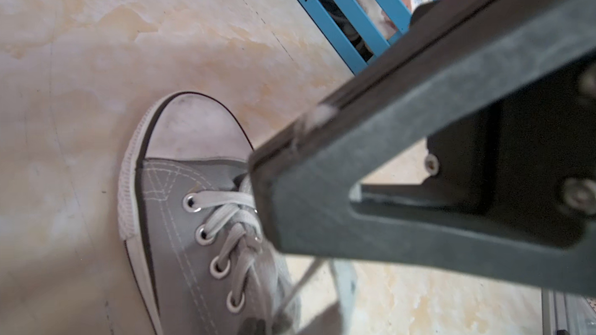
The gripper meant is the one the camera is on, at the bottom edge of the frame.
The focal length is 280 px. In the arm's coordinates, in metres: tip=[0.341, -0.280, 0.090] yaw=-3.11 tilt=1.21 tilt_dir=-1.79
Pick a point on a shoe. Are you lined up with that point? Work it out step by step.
Shoe: pixel (185, 237)
Where the gripper would land, going straight down: (287, 332)
Gap right in the picture ≈ -0.032 m
Gap up in the picture ≈ 0.039 m
Picture right, in the arm's axes = (cos(yaw), sin(yaw)) = (cos(-3.11), sin(-3.11)) = (-1.000, -0.032)
Picture up, in the arm's axes = (-sin(yaw), cos(yaw)) = (0.032, -1.000)
Move = gap right * picture right + gap up * picture up = -0.032 * (-1.000, -0.032) + 0.039 * (0.032, -1.000) = (0.033, -0.038) m
Goal = tip + move = (0.341, -0.280) + (0.033, -0.038) = (0.374, -0.318) m
Distance to move = sqrt(0.033^2 + (-0.038)^2) = 0.050 m
Lined up (within 0.02 m)? 0.050 >= 0.02, so no
